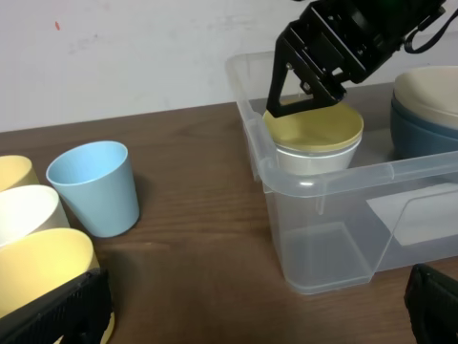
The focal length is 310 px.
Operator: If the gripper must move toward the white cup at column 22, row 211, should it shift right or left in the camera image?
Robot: left
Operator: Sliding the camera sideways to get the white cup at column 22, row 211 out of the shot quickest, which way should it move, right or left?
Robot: right
